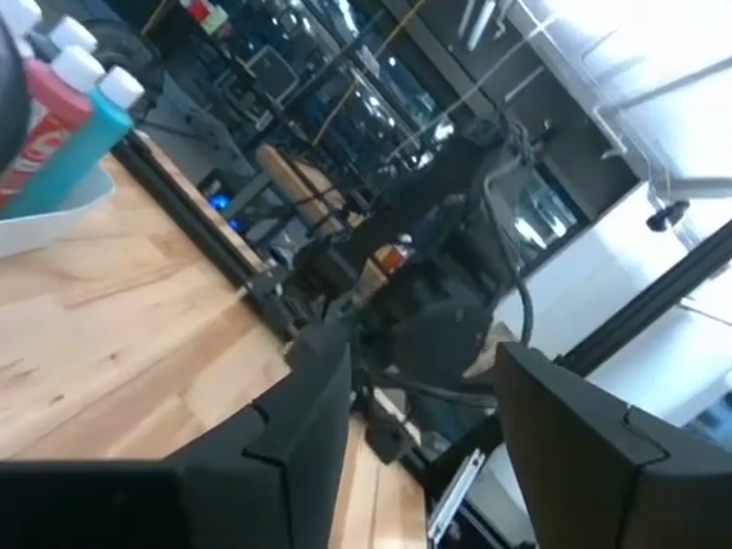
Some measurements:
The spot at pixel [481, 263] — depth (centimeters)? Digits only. 41.1
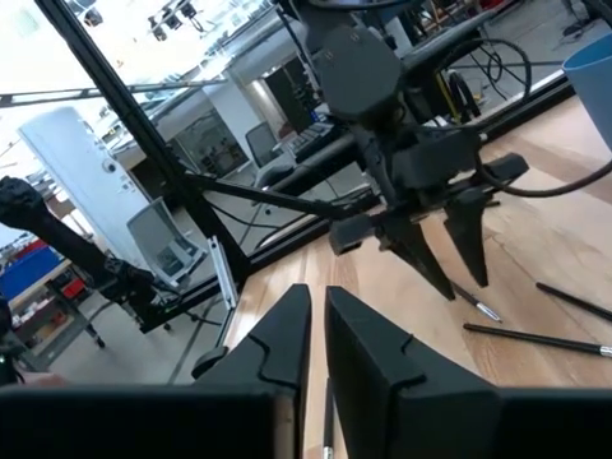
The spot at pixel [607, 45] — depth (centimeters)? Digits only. 43.2
